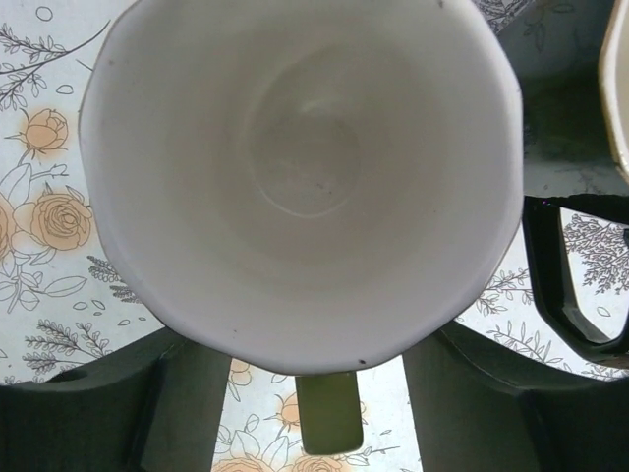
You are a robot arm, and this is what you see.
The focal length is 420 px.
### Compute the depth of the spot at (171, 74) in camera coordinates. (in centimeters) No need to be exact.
Approximately 8 cm.

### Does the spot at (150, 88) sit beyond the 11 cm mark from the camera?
Nope

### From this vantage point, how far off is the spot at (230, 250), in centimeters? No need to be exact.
Maybe 10 cm.

